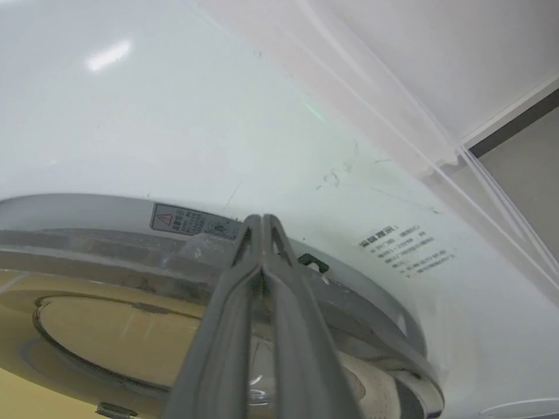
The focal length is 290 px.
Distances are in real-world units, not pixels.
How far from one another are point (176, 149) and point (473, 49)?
2.127ft

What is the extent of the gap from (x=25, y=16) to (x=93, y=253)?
0.090 m

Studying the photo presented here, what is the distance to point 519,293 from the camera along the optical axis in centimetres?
18.7

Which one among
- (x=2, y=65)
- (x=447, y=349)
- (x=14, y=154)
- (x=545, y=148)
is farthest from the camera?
(x=545, y=148)

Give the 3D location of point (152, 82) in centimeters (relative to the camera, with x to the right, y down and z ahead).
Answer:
(-4.8, -4.8, 10.4)

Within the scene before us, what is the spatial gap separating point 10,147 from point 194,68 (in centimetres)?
10.7

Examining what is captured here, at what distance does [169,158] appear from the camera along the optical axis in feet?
0.419

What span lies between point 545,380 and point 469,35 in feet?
1.809

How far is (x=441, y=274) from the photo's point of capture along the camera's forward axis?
0.175 m

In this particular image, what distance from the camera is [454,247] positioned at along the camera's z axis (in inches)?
6.23

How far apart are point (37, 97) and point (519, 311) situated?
0.300 metres

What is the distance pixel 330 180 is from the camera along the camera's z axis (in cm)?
13.2

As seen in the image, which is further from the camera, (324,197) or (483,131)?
(483,131)

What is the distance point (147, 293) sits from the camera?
0.117 meters

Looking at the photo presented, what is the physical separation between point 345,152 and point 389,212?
1.67 inches

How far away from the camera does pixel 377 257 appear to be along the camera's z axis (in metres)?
0.167

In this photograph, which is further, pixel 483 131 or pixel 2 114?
pixel 483 131

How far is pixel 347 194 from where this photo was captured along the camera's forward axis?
0.137 metres

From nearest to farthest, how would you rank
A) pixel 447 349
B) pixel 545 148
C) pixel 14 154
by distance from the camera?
pixel 14 154, pixel 447 349, pixel 545 148

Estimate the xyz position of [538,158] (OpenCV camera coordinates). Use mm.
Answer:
(524, -103, 601)

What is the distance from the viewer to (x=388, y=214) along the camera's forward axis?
0.474ft

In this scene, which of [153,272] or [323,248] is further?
[323,248]

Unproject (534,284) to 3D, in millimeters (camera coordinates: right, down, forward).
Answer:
(157, 46, 183)
